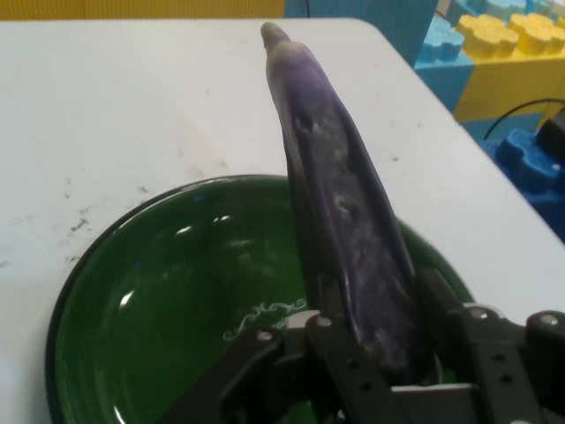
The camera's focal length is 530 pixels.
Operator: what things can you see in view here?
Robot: there's a purple eggplant, a green dish, a black gripper, a white tabletop and some blue and yellow toy-like bricks.
Operator: What's the 3D distance the long purple eggplant at pixel (x=339, y=198) to the spot at pixel (x=276, y=303)? (in inches) Use a full sentence.
Robot: A string stretched from the long purple eggplant at pixel (x=339, y=198) to the spot at pixel (x=276, y=303) would measure 5.4 inches.
Operator: Determine whether the green plate at pixel (x=159, y=299) is positioned at a distance of less than 30 inches from the camera. Yes or no?
Robot: Yes.
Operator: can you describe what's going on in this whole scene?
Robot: a black gripper is holding a long purple eggplant above a shiny green dish on a white surface. behind it there are blue and yellow pieces that look like big toy building bricks.
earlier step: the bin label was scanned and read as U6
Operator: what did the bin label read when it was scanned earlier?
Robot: the bin label read U6.
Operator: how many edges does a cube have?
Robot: twelve edges
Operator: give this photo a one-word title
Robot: eggplant
